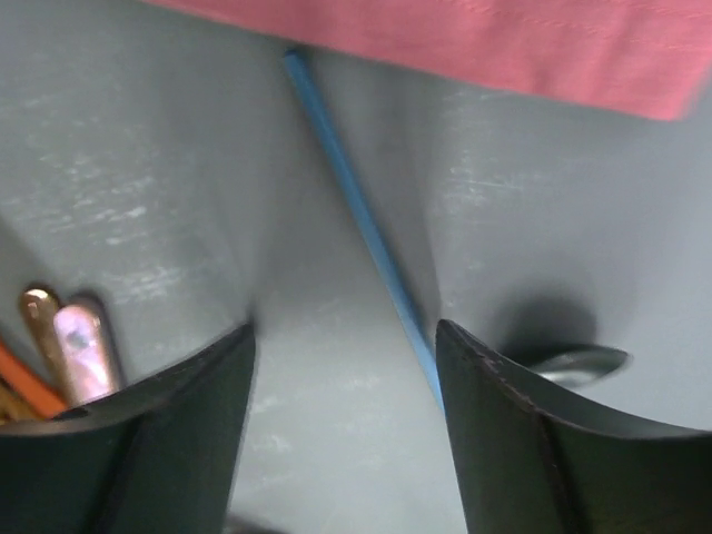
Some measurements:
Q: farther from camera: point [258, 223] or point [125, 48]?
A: point [258, 223]
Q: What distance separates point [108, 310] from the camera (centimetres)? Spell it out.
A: fourteen centimetres
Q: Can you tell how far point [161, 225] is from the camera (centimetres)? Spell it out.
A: thirteen centimetres
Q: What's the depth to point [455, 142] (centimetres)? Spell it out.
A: twelve centimetres
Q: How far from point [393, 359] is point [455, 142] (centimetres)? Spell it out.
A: eight centimetres
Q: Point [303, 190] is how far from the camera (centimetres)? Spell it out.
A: twelve centimetres
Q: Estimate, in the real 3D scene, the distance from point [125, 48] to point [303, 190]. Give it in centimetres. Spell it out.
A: five centimetres
